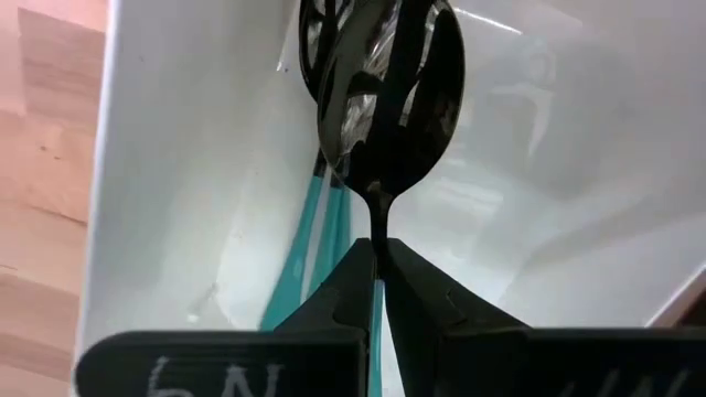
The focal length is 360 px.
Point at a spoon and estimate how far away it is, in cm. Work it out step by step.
Pixel: (398, 98)
Endpoints: (318, 119), (447, 145)
Size in pixels = sqrt((447 - 318)**2 + (145 - 119)**2) = 132 px
Physical size ~ 3.7 cm
Distance = focal length * physical size / size in pixels = 360 * 3.7 / 132 = 10.1 cm
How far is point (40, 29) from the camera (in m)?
0.137
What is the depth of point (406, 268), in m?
0.084
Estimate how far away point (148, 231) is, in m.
0.166
